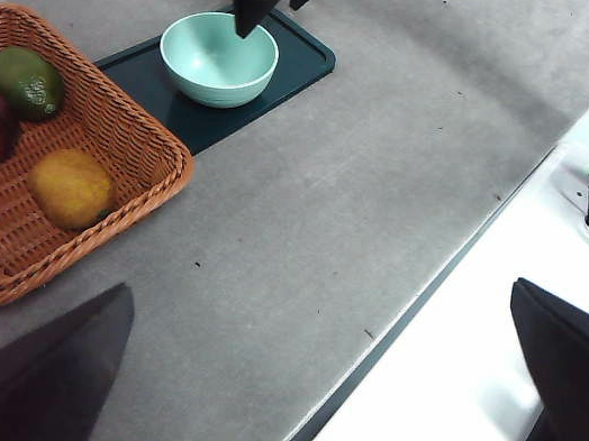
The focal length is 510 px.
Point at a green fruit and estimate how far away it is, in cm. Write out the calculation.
Pixel: (26, 82)
Opposite edges: (8, 100), (46, 62)
Size in pixels = √((46 − 8)² + (100 − 62)²) = 54 px
Real size ≈ 4.8 cm
Depth = focal length × real size / size in pixels = 510 × 4.8 / 54 = 45.3 cm
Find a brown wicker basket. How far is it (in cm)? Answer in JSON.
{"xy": [125, 127], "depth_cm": 46.0}
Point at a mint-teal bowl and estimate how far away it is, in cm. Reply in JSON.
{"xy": [218, 57], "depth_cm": 58.3}
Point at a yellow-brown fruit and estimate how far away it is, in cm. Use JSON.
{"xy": [72, 189], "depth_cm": 40.5}
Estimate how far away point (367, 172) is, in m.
0.539
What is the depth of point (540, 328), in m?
0.106
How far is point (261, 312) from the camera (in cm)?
42.6
